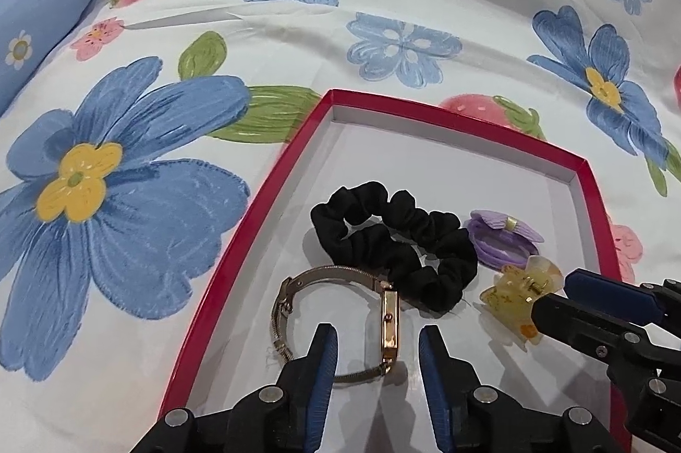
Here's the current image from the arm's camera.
From the image, estimate how long the black scrunchie really is.
a. 77cm
b. 18cm
c. 9cm
d. 37cm
c
In three-dimensional space, how far apart are the black scrunchie at (392,238) and the red-rimmed white tray at (580,165)?
a. 27cm
b. 12cm
c. 40cm
d. 18cm
d
Tell me which of the sheet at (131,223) and the red-rimmed white tray sits nearer to the lens.
a. the red-rimmed white tray
b. the sheet
b
Which is the more distant of the black scrunchie and the gold watch?
a. the gold watch
b. the black scrunchie
b
